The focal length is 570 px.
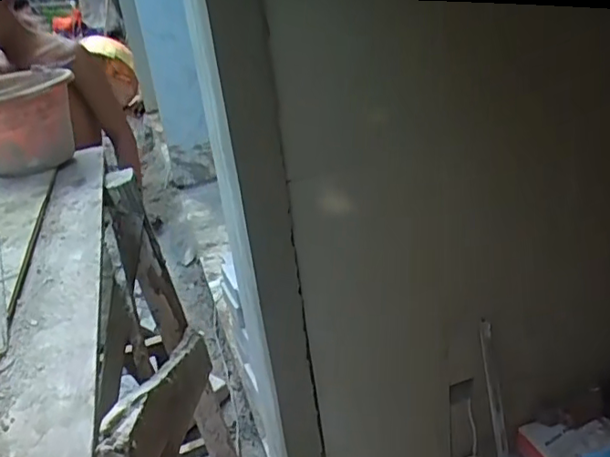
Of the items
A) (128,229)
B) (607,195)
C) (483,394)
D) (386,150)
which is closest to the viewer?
(386,150)

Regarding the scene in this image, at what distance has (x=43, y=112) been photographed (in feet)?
3.516

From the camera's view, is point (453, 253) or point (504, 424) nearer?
point (453, 253)

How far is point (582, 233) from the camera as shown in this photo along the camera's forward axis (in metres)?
1.346

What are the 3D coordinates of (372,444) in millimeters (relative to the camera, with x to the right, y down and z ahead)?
(201, 645, 1710)

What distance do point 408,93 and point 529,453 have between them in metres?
1.442

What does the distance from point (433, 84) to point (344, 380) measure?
1185mm

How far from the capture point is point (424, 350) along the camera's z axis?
5.245 feet

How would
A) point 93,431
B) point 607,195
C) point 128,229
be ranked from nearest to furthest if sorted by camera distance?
point 93,431
point 128,229
point 607,195

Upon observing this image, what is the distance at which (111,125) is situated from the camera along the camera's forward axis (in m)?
1.848

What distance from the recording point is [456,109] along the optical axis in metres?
0.760

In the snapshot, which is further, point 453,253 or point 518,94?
point 453,253

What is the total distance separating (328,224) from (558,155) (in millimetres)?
488

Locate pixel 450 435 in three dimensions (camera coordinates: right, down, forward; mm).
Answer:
(436, 620, 1713)

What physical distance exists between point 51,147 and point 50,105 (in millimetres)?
89

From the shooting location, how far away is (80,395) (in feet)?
1.735

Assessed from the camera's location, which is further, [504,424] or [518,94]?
[504,424]

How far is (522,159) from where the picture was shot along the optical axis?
40.20 inches

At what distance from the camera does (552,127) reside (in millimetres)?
978

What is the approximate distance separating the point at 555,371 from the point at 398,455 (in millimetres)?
526

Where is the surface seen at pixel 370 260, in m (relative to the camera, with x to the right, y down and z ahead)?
(0.155, 0.076, 1.355)

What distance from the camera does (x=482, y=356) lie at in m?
1.610

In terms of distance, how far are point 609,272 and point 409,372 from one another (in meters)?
0.596
